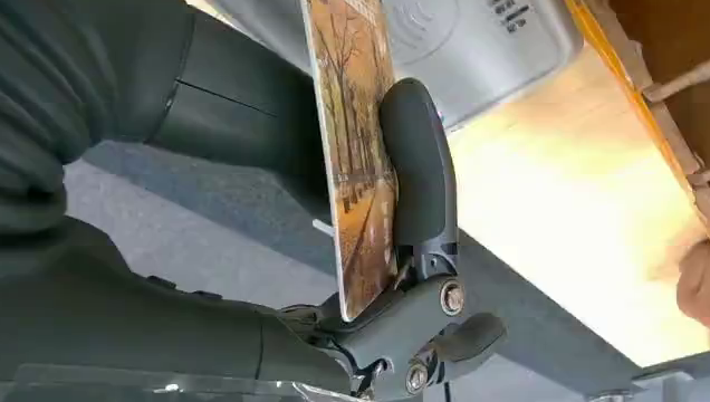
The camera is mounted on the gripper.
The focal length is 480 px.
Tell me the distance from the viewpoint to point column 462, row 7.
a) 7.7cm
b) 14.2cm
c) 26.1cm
b
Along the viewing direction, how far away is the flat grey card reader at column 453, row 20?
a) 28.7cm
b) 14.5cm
b
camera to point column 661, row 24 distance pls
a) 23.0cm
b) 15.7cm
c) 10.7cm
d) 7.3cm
c
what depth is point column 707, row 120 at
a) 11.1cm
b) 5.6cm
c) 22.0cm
a
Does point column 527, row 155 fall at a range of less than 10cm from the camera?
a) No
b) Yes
a
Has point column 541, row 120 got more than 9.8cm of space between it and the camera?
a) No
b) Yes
b
